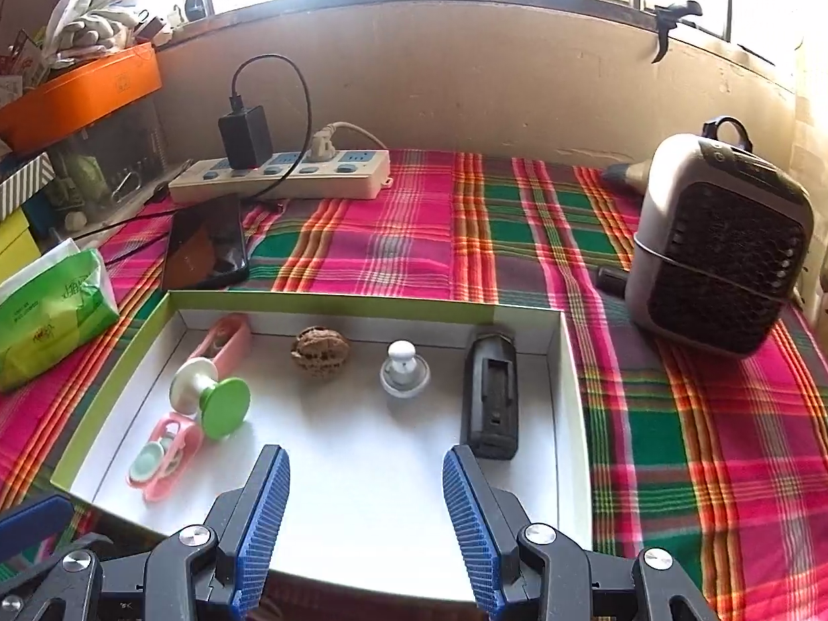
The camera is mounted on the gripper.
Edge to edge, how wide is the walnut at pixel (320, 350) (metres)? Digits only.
0.028

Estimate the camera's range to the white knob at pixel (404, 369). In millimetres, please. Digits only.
203

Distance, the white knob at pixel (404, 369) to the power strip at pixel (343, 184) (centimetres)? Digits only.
24.3

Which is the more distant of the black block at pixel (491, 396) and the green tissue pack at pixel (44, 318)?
green tissue pack

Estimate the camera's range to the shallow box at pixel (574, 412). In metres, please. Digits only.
0.165

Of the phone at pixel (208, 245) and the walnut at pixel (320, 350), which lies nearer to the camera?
walnut

